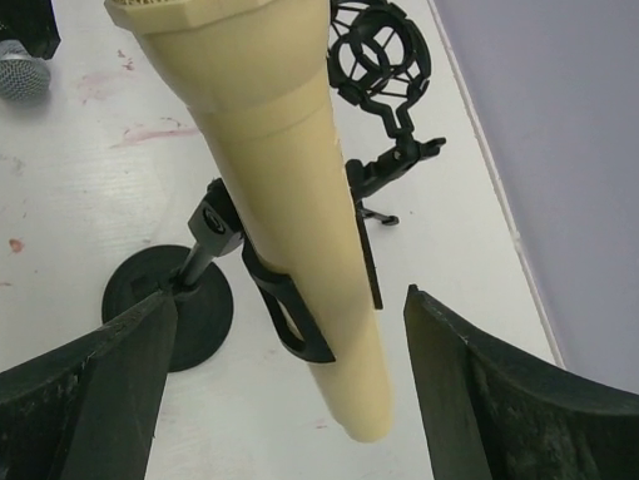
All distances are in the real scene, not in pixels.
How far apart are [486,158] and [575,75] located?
14.7cm

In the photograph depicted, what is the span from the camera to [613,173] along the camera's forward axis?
52.6cm

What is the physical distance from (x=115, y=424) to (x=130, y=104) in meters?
0.445

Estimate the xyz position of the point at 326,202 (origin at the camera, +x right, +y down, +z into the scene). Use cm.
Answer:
(0.2, -1.0, 13.5)

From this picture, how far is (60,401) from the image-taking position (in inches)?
3.18

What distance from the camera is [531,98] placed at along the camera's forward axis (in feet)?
1.961

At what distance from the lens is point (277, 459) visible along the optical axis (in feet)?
1.473

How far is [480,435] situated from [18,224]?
443 mm

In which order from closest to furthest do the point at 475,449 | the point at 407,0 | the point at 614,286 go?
1. the point at 475,449
2. the point at 614,286
3. the point at 407,0

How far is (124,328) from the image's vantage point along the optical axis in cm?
11.2

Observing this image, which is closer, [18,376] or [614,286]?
[18,376]

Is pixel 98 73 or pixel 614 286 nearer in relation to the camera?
pixel 98 73

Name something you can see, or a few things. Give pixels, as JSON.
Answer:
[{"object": "spider shock mount", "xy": [376, 54]}, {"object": "handle", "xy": [283, 161]}]

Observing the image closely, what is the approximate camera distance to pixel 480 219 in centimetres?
62.1

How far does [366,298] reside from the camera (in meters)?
0.169

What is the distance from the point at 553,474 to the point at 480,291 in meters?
0.554

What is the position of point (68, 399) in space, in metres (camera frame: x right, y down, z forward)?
(-0.043, 0.027, 0.083)

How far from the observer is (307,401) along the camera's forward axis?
47.5 centimetres
